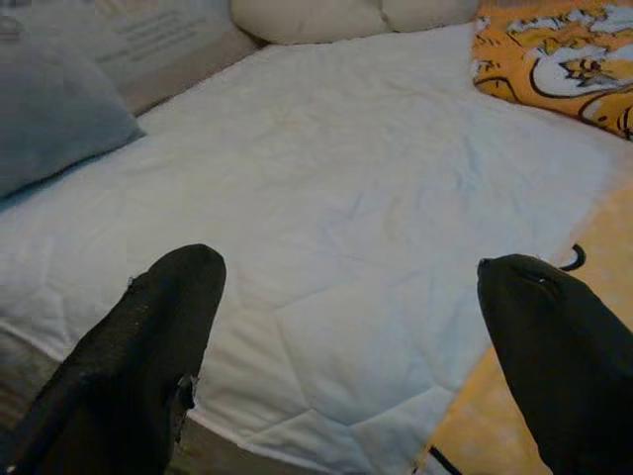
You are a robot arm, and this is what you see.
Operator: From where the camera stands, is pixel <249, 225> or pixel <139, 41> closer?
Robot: Looks like pixel <249, 225>.
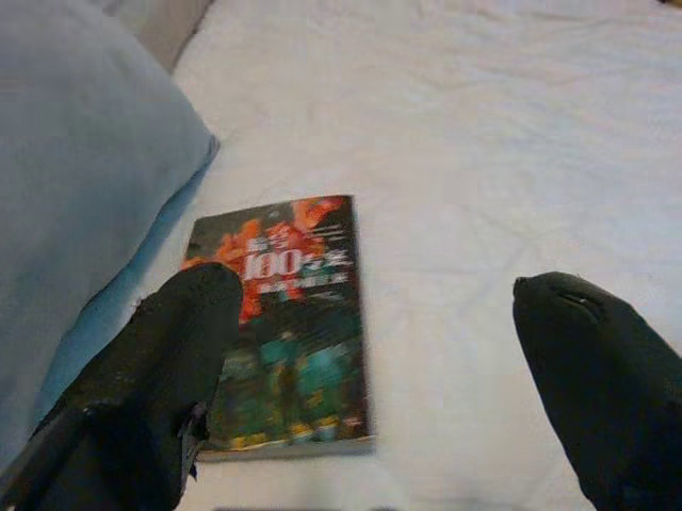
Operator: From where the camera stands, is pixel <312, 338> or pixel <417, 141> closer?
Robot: Looks like pixel <312, 338>.
